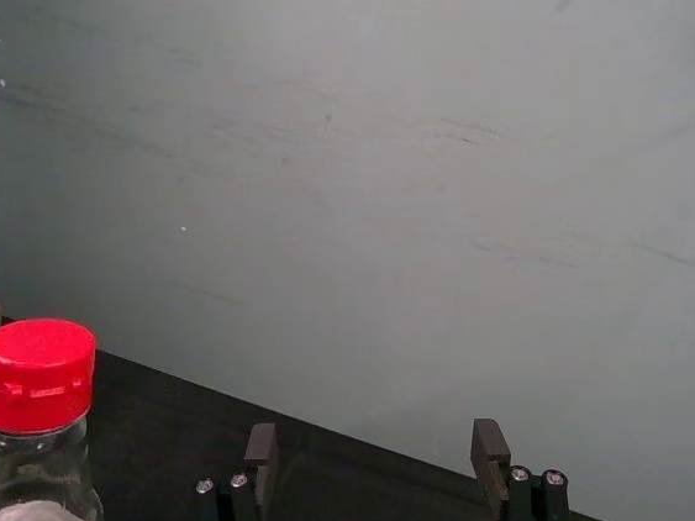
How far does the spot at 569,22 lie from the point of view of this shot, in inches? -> The depth is 22.5 inches.
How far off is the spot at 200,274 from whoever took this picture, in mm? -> The spot at 200,274 sits about 735 millimeters away.
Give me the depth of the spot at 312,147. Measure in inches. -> 26.0 inches or so.
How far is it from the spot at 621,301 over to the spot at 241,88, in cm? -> The distance is about 58.1 centimeters.
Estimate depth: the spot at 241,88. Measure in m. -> The depth is 0.656 meters.
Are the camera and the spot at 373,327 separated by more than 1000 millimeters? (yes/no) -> no
